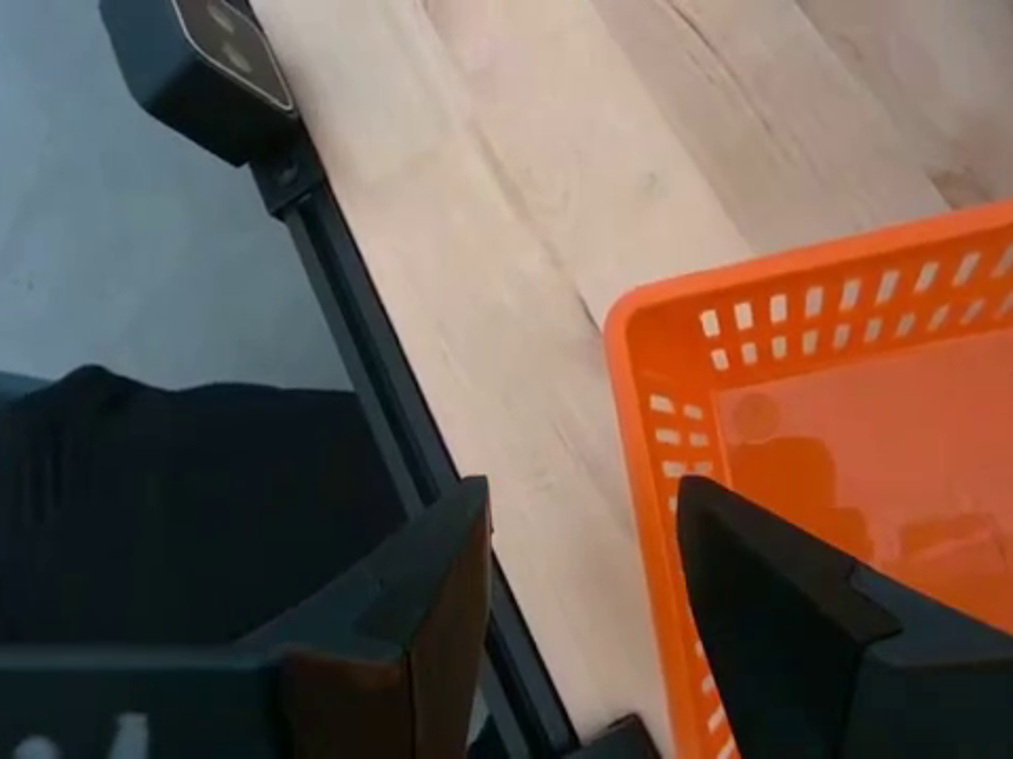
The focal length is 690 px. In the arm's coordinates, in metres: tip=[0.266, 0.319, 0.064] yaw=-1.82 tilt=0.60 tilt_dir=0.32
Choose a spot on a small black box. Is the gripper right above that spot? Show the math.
Small black box: at (207, 85)
Where the gripper would land: (630, 498)
Error right in the image ≈ -0.127 m
Error up in the image ≈ 0.119 m
Image right, in the arm's axes = (cos(yaw), sin(yaw)) = (cos(-1.82), sin(-1.82)) = (-0.247, -0.969)
Image up, in the arm's axes = (-sin(yaw), cos(yaw)) = (0.969, -0.247)
Move = error right × image right + error up × image up = -0.127 × (-0.247, -0.969) + 0.119 × (0.969, -0.247) = (0.147, 0.094) m
Target = tip + move = (0.266, 0.319) + (0.147, 0.094) = (0.413, 0.413) m
Length of the move = √(0.147² + 0.094²) = 0.174 m
Lined up (within 0.02 m)? 0.174 ≥ 0.02, so no
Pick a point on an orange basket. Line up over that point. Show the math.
Orange basket: at (929, 380)
Where the gripper would land: (630, 498)
Error right in the image ≈ 0.063 m
Error up in the image ≈ 0.028 m
Image right, in the arm's axes = (cos(yaw), sin(yaw)) = (cos(-1.82), sin(-1.82)) = (-0.247, -0.969)
Image up, in the arm's axes = (-sin(yaw), cos(yaw)) = (0.969, -0.247)
Move = error right × image right + error up × image up = 0.063 × (-0.247, -0.969) + 0.028 × (0.969, -0.247) = (0.012, -0.068) m
Target = tip + move = (0.266, 0.319) + (0.012, -0.068) = (0.278, 0.251) m
Length of the move = √(0.012² + (-0.068)²) = 0.069 m
Lined up before the move (within 0.02 m)? 0.069 ≥ 0.02, so no
